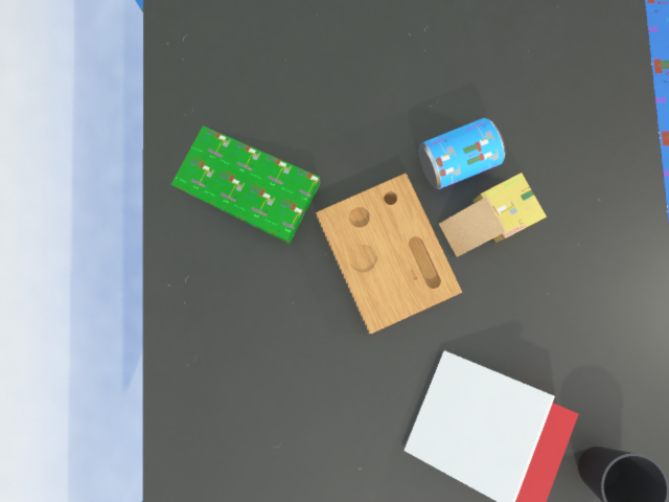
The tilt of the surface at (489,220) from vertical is 50 degrees.
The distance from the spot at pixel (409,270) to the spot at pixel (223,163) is 13 inches.
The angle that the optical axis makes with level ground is 83 degrees.
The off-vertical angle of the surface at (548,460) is 90 degrees.
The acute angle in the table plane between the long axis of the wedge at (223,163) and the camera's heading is 63 degrees.
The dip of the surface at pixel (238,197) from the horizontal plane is 11 degrees.
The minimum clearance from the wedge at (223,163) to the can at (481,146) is 6 inches.
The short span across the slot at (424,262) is 1 inch.
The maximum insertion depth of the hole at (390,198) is 1 inch.
